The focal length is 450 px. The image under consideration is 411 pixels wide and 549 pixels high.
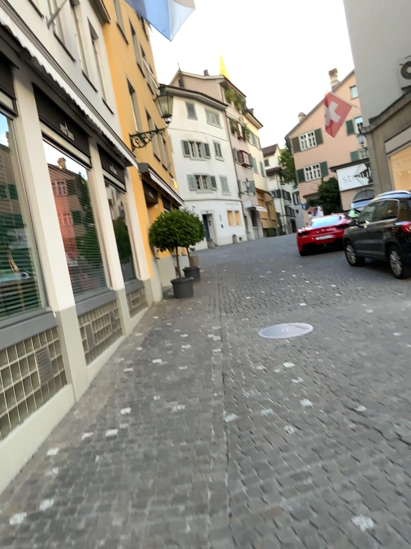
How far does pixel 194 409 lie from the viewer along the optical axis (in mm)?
3832

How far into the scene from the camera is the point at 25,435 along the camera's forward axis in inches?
131

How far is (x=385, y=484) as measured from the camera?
2.39m

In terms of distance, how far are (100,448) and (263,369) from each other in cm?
186

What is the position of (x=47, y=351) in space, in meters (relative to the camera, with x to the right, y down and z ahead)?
(-1.42, 0.75, 4.09)

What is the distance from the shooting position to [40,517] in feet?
8.40

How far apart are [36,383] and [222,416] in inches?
62.6

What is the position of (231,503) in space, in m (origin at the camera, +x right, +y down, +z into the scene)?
(0.14, 1.27, 2.45)

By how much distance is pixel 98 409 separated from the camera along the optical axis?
13.7ft

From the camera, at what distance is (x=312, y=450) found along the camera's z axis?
9.41 ft

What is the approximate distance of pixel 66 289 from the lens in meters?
4.60

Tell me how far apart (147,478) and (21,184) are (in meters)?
3.07

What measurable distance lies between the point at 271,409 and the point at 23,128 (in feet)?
11.5

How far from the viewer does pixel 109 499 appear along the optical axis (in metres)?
2.66

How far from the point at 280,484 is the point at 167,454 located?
895 mm

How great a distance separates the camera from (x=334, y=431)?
121 inches

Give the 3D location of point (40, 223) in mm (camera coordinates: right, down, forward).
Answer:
(-1644, -455, 4539)
